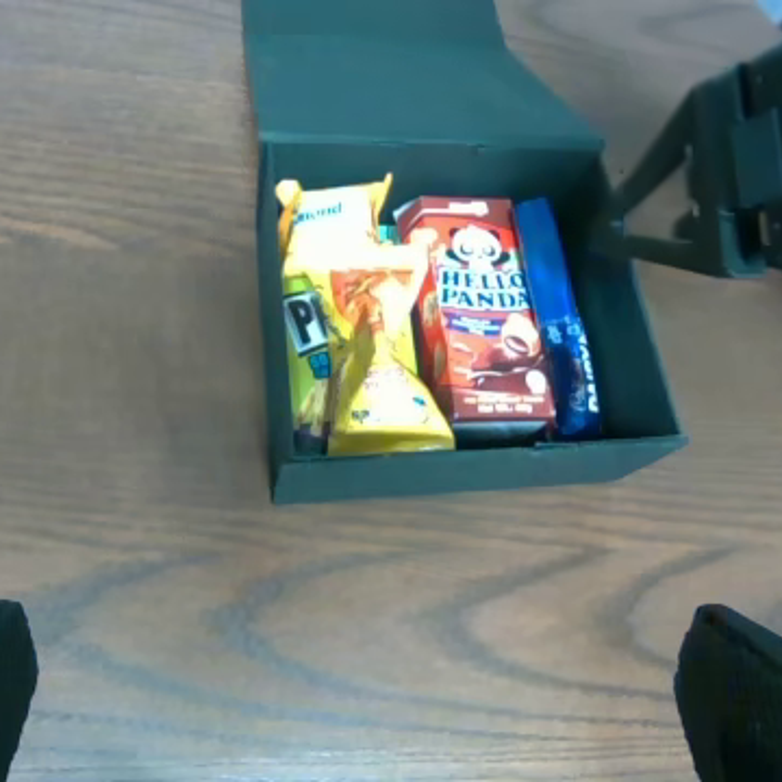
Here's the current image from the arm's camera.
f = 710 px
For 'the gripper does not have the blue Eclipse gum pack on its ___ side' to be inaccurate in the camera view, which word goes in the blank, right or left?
right
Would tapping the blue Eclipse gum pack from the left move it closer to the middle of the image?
no
